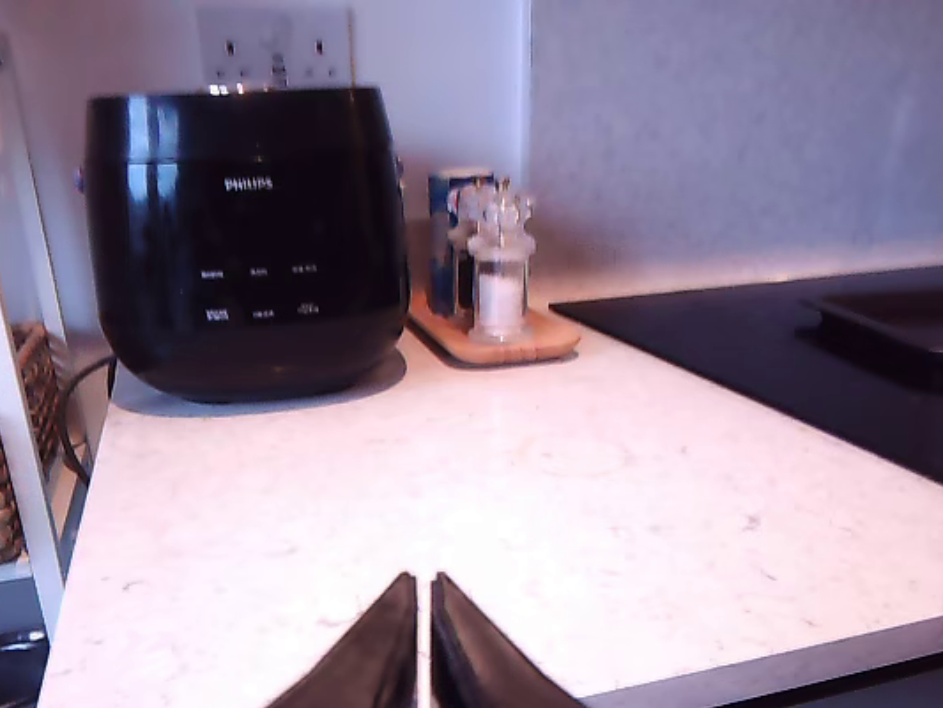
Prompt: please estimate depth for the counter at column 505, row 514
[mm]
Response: 431 mm

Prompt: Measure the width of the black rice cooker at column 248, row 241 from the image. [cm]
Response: 22.1 cm

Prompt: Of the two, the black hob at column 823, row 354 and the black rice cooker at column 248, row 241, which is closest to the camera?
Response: The black rice cooker

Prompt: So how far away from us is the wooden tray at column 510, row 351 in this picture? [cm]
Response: 70.1 cm

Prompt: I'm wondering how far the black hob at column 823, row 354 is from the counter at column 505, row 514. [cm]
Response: 43.3 cm

